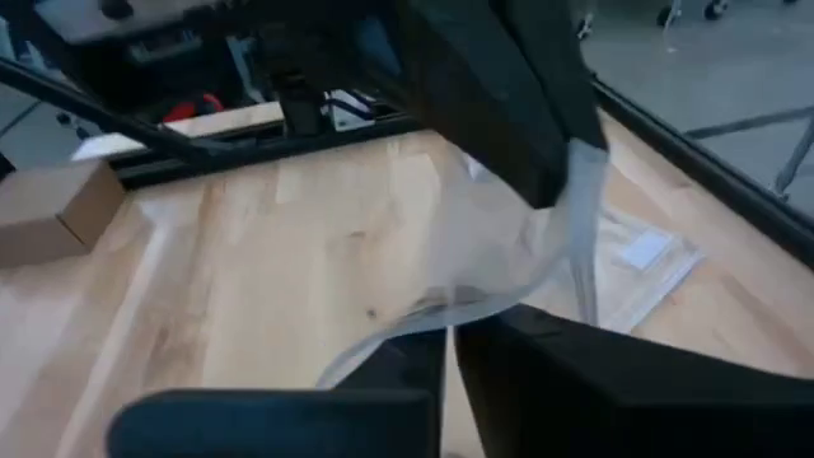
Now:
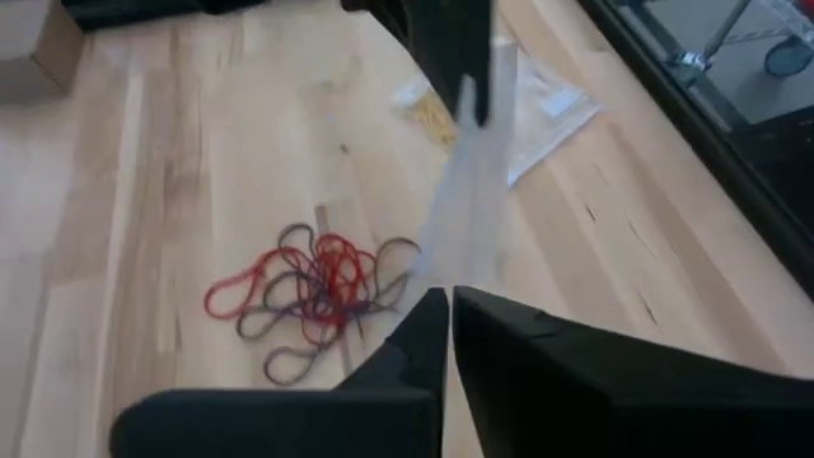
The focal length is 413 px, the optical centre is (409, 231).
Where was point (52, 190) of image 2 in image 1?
[28, 362]
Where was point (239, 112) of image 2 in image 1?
[257, 268]
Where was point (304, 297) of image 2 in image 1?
out of view
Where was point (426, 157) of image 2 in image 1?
hidden
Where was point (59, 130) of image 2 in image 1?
[66, 289]
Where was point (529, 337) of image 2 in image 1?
on the gripper
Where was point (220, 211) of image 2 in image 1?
hidden
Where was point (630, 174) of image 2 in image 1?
[776, 349]
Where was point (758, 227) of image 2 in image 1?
out of view
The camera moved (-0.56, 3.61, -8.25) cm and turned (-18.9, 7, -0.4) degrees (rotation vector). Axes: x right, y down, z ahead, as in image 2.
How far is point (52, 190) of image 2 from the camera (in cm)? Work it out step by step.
In image 1: (28, 362)
Lens distortion: small
Without the rotation = (28, 362) rotated by (18.9, -7, 0.4) degrees = (-54, 226)
Shift in x = -54 - 52 = -106 px
Pixels from centre = -54 - 409 = -463 px
Depth = (focal length · move right - pixels from centre · move ahead) / shift = (413 · (-0.56) - (-463) · (-8.25)) / (-106) = (-231.28 - 3819.75) / (-106) = -4051.03 / (-106) = 38.2 cm
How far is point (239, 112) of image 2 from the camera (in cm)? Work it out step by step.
In image 1: (257, 268)
Lens distortion: small
Without the rotation = (257, 268) rotated by (18.9, -7, 0.4) degrees = (191, 126)
Shift in x = 191 - 239 = -48 px
Pixels from centre = 191 - 409 = -218 px
Depth = (focal length · move right - pixels from centre · move ahead) / shift = (413 · (-0.56) - (-218) · (-8.25)) / (-48) = (-231.28 - 1798.5) / (-48) = -2029.78 / (-48) = 42.3 cm
